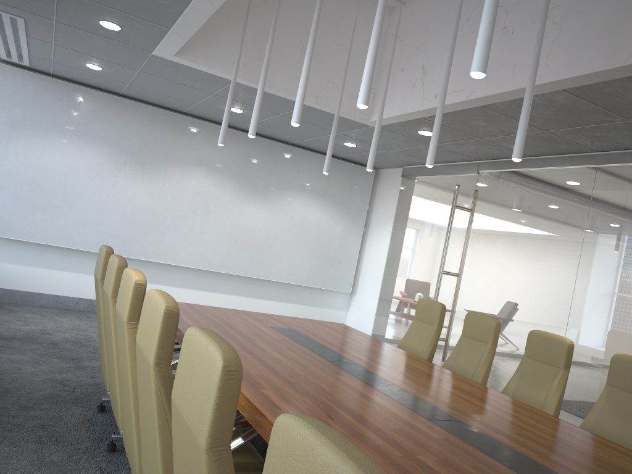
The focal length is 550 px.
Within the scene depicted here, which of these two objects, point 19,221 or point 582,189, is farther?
point 19,221

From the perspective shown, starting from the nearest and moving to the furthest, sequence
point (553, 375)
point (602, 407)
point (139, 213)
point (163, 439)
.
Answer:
1. point (163, 439)
2. point (602, 407)
3. point (553, 375)
4. point (139, 213)

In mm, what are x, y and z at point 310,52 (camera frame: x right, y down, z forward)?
(-45, -1423, 4228)

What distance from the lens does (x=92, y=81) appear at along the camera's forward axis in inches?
320

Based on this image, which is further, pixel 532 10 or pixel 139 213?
pixel 139 213

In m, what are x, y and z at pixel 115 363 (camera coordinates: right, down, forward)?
(-1.32, 0.83, 3.61)

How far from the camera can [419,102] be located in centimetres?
626

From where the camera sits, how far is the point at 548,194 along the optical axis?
23.4 ft

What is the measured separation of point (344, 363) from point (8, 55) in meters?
6.77

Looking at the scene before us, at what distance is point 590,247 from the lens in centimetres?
644

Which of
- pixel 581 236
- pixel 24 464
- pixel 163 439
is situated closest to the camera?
pixel 163 439

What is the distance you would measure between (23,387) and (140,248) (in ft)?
13.8

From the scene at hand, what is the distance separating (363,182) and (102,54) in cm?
552

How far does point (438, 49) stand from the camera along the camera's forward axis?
241 inches

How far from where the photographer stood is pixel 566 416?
20.7ft

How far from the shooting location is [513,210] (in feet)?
24.9

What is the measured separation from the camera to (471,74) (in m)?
2.45

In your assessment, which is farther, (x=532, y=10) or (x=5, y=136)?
(x=5, y=136)

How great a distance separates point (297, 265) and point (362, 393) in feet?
22.4

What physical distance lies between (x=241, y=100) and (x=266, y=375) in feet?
16.4

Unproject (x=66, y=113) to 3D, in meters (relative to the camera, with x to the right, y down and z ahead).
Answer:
(-3.78, -1.87, 8.29)

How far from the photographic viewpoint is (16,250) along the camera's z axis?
8.31m

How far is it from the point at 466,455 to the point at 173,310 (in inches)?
61.5
